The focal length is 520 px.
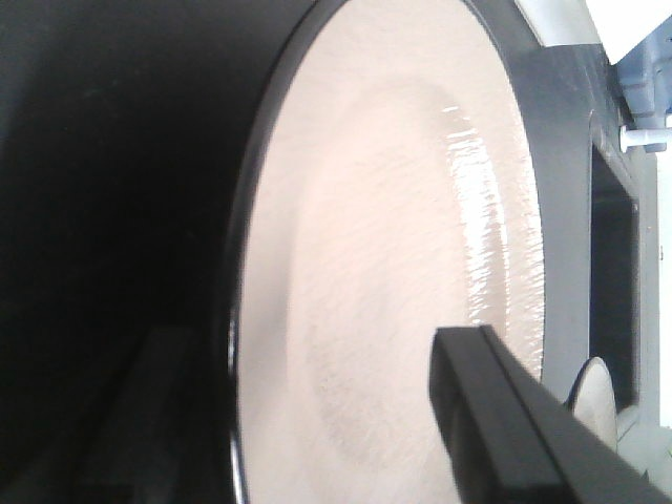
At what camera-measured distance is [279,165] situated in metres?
0.110

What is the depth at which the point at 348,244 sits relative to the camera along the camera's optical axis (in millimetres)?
171

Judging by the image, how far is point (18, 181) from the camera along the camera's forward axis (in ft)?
0.341

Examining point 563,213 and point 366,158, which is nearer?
point 366,158

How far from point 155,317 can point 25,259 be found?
0.033 metres

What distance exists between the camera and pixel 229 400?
0.315 ft

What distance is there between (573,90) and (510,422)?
2.026ft

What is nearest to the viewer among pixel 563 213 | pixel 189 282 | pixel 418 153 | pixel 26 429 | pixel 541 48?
pixel 26 429

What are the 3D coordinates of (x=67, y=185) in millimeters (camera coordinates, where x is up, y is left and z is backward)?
(9, 55, -112)

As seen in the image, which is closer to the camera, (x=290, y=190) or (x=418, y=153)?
(x=290, y=190)

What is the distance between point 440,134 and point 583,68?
1.769 feet

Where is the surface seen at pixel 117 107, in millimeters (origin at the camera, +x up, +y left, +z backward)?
(28, 49, -122)

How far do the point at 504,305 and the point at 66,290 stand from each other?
0.652ft

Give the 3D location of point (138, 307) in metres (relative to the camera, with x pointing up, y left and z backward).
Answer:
(-0.019, 0.045, -0.125)

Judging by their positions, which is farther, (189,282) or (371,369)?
(371,369)

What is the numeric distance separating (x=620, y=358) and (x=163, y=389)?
3.462ft

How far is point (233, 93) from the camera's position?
0.505ft

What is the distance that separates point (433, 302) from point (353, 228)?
0.069m

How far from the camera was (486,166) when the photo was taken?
0.782 ft

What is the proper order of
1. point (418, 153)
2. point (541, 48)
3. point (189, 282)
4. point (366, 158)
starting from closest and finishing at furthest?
point (189, 282)
point (366, 158)
point (418, 153)
point (541, 48)

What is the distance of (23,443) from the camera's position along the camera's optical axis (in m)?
0.099

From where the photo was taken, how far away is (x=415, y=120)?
7.69 inches

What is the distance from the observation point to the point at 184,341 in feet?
0.322
